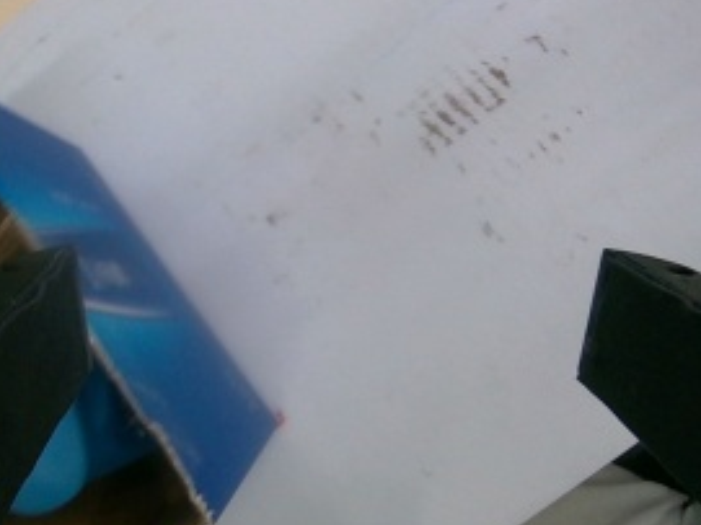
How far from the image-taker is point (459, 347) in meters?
0.382

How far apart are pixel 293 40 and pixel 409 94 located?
0.090m

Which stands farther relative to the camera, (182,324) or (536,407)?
(536,407)

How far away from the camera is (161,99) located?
388 mm

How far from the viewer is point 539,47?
388 millimetres

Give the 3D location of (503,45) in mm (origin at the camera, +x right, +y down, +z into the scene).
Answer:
(101, -146, 388)

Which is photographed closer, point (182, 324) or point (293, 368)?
point (182, 324)

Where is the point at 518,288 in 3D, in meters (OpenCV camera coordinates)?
(0.108, 0.017, 0.384)

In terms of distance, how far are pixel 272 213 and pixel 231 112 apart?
0.256 feet

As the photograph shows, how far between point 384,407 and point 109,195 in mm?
237

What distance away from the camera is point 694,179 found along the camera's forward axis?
15.18 inches

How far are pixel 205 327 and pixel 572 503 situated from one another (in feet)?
1.181

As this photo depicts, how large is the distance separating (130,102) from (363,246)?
0.648 ft

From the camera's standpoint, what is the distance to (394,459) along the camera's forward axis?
1.248 ft

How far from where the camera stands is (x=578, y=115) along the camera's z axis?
1.269 feet

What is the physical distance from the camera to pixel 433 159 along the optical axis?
1.266 ft

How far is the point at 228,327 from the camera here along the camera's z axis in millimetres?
383

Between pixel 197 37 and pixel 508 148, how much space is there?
22.9 centimetres

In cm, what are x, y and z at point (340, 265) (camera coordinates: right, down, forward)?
(-0.8, 0.2, 38.4)

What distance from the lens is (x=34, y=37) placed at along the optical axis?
39.0 centimetres
